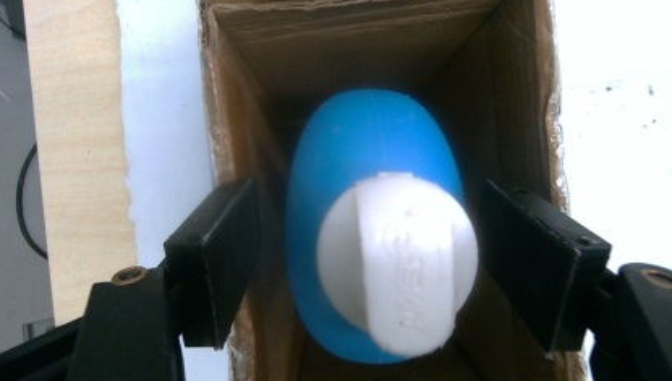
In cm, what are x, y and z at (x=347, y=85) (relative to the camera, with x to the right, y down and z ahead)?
(0.6, -5.1, 17.2)

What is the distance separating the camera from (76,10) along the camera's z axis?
0.287 m

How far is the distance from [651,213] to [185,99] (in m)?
0.364

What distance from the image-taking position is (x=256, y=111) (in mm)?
146

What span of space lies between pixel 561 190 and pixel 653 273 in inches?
1.51

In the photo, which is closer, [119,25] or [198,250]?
[198,250]

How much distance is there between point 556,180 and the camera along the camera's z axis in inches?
3.90

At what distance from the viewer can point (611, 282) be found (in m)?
0.067

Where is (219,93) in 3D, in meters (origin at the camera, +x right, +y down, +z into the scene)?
(-0.034, -0.028, 0.102)

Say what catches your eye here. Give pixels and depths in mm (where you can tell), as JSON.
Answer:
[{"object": "cardboard box", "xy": [494, 93], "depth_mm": 126}, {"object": "blue bottle", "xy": [371, 158]}]

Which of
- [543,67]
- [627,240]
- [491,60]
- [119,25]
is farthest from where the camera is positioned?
[119,25]

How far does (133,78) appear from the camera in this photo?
0.276 meters

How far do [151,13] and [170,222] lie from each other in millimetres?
167

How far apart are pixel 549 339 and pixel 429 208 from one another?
0.128ft

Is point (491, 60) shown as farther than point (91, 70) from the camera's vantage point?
No

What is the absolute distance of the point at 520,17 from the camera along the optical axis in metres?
0.108

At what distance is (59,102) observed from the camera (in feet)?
0.942

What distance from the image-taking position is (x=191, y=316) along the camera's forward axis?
0.226 ft
